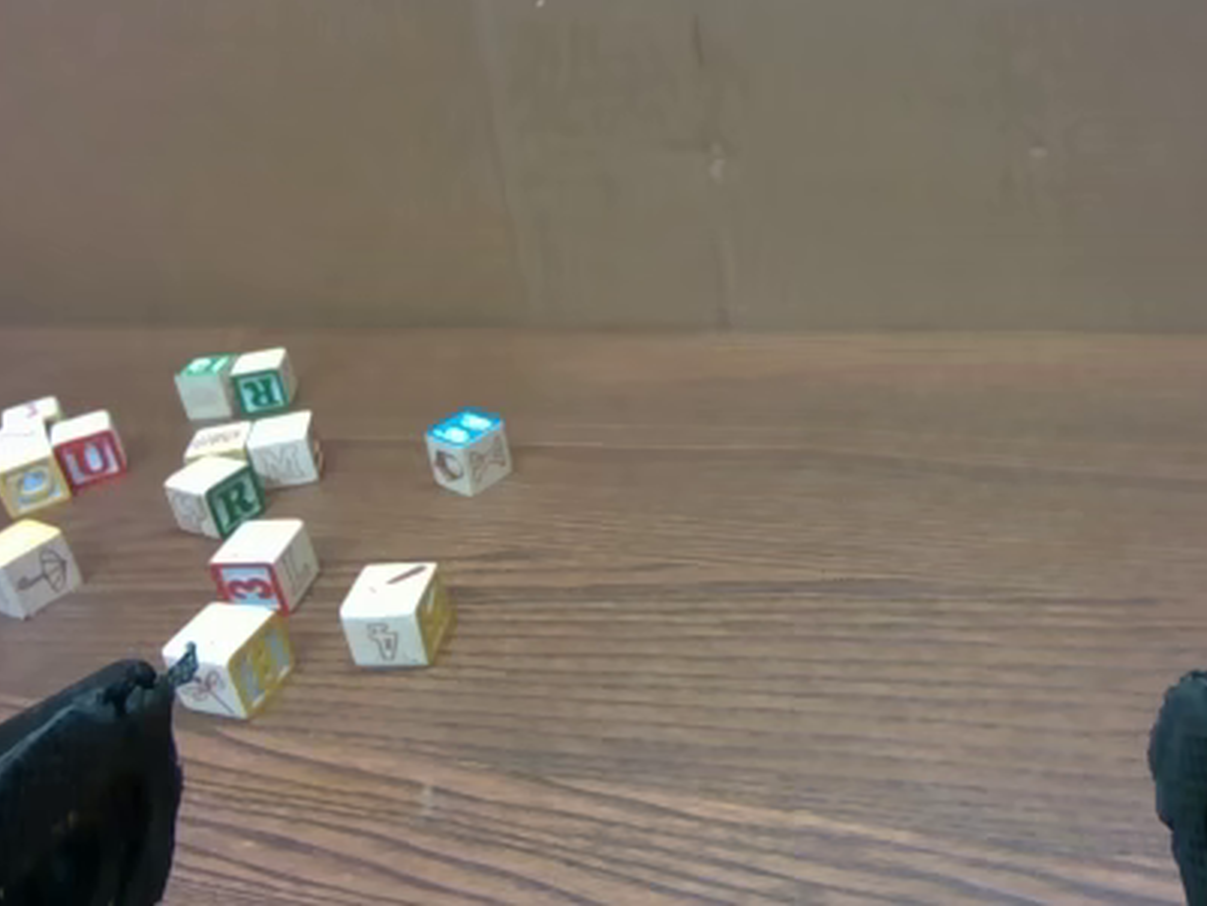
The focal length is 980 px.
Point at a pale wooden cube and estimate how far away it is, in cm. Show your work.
Pixel: (25, 573)
Opposite edges: (3, 533), (46, 605)
Apparent size = √((46 - 3)² + (605 - 533)²) = 84 px
Physical size ≈ 3.8 cm
Distance = focal length · physical size / apparent size = 980 · 3.8 / 84 = 44.3 cm
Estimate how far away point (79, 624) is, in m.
0.434
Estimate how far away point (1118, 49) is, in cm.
52.2
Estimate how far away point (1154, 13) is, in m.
0.510
